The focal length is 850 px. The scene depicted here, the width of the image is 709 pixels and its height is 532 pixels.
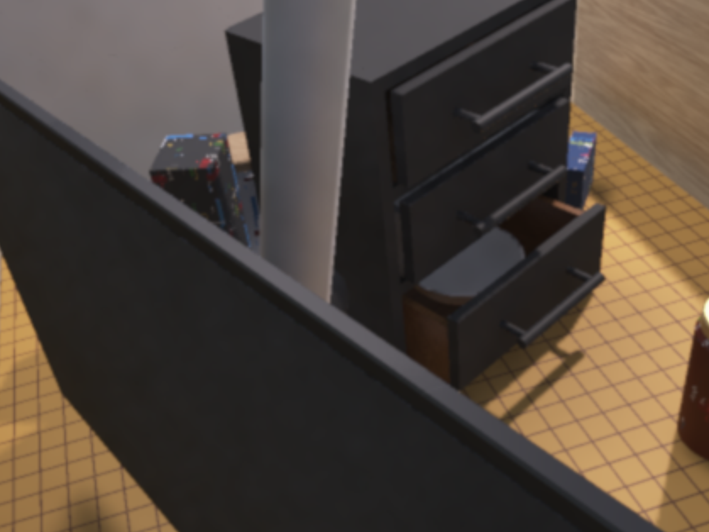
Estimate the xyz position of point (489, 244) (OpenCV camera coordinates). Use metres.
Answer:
(0.148, -0.024, 0.949)

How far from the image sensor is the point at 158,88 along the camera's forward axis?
4.186 ft

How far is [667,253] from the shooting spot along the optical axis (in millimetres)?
967

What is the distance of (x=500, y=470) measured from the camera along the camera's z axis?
0.227m

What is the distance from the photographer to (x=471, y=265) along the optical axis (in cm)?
94.7

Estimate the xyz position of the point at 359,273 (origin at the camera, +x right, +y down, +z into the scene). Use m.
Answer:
(0.004, 0.007, 0.796)

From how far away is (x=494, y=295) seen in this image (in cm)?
78.4

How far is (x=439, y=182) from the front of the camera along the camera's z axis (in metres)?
0.745

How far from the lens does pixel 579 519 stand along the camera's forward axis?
8.25 inches

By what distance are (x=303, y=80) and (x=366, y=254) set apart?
0.293 m

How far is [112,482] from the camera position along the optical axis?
781 mm

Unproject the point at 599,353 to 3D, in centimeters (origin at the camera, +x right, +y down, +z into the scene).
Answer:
(23.8, 8.5, 85.8)

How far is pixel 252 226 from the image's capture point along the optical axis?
97.3 cm
